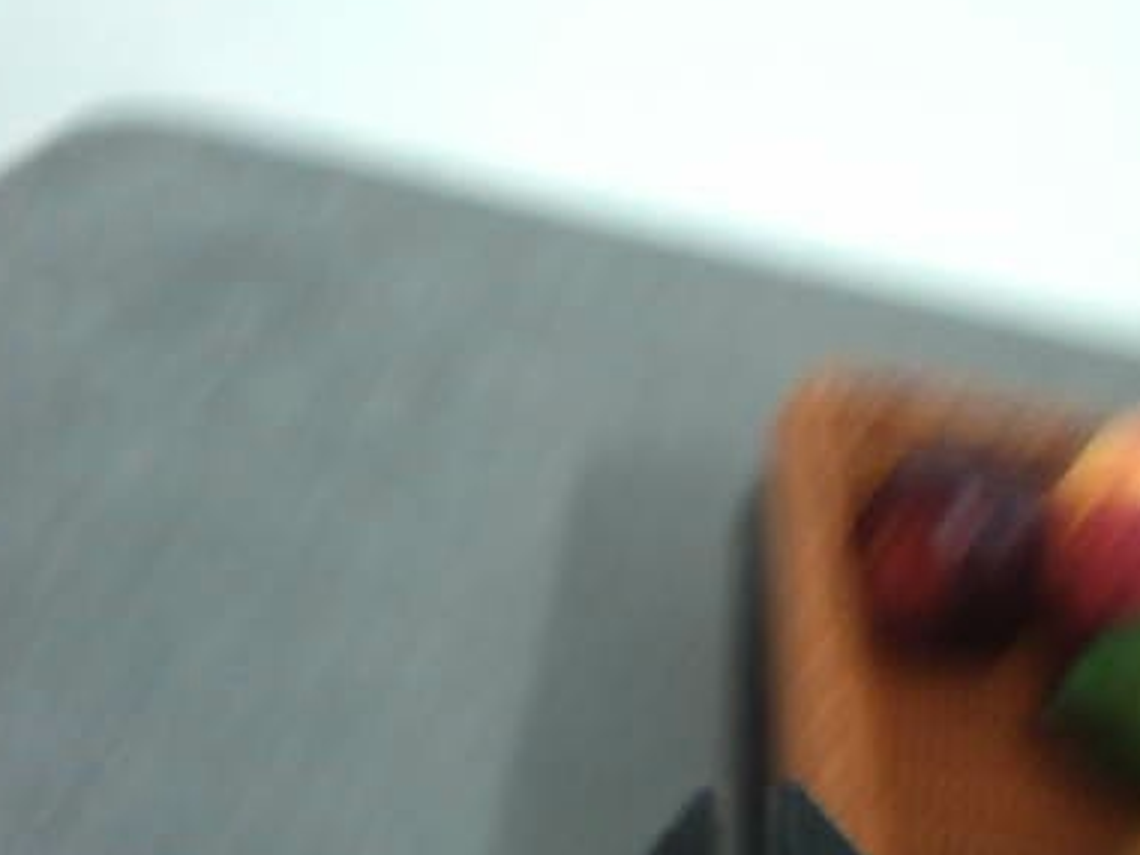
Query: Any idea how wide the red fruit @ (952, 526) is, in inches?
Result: Around 2.1 in.
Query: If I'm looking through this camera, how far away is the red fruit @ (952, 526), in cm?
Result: Around 40.4 cm.
